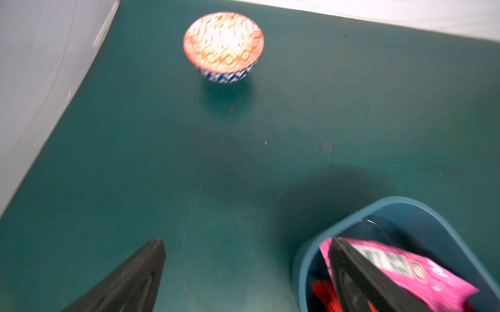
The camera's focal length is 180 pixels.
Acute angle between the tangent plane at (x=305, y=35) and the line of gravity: 90°
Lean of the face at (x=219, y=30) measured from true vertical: 30°
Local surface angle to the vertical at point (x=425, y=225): 5°
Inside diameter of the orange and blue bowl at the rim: 10.9 cm
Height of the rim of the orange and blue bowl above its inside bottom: 4.5 cm
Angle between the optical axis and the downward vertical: 22°
